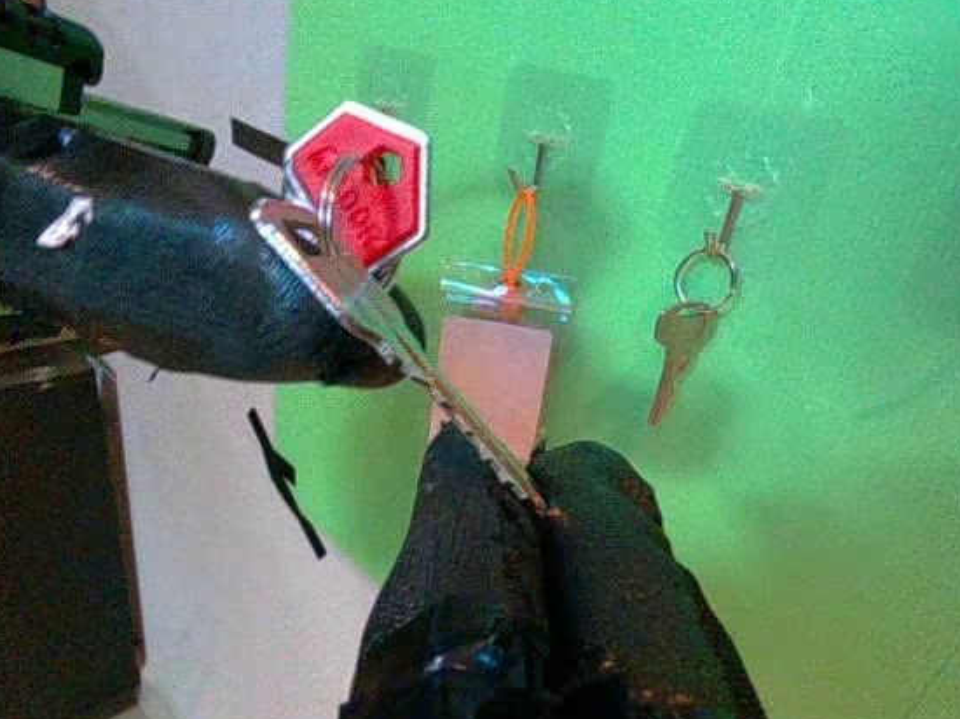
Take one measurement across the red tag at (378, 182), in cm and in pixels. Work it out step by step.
Actual span ≈ 1.8 cm
Opposite edges: (323, 119), (425, 235)
Span in the image = √((425 - 323)² + (235 - 119)²) = 154 px
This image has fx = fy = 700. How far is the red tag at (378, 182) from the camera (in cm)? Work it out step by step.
Depth = focal length · actual span / span in the image = 700 · 1.8 / 154 = 8.2 cm
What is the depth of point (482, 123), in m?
0.281
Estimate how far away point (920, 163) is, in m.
0.188
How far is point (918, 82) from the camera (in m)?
0.184
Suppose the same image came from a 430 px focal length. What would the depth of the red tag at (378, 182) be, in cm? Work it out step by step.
Depth = focal length · actual span / span in the image = 430 · 1.8 / 154 = 5.0 cm
